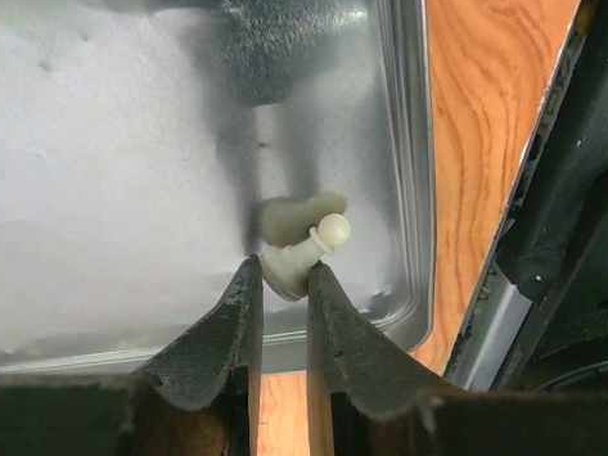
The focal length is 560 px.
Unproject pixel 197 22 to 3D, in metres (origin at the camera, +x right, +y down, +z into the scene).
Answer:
(-0.020, -0.038, 0.101)

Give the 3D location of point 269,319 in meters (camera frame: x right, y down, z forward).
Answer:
(-0.012, 0.030, 0.185)

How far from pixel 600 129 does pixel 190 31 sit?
92mm

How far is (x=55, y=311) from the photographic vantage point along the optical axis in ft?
0.571

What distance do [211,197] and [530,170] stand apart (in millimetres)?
80

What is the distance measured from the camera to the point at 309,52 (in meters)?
0.107

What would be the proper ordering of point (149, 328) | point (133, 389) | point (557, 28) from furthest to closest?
point (149, 328), point (557, 28), point (133, 389)

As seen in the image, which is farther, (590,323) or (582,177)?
(590,323)

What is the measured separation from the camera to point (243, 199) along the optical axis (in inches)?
5.45

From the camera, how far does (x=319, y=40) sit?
105 millimetres

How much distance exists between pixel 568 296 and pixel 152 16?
0.143 meters

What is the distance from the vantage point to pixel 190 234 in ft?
0.484

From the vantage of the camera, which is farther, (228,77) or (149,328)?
(149,328)

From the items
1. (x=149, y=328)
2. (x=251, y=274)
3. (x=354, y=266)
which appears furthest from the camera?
(x=149, y=328)

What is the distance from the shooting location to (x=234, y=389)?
0.068 meters

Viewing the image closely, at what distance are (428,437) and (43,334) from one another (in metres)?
0.176

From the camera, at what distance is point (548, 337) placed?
18.7 centimetres

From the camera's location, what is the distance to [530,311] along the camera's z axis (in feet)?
0.612

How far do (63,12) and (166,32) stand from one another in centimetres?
1.8

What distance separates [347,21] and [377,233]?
0.209ft

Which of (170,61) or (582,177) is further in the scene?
(582,177)

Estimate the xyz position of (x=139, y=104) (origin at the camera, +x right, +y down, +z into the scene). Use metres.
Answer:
(-0.034, -0.026, 0.114)

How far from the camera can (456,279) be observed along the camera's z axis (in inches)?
6.70
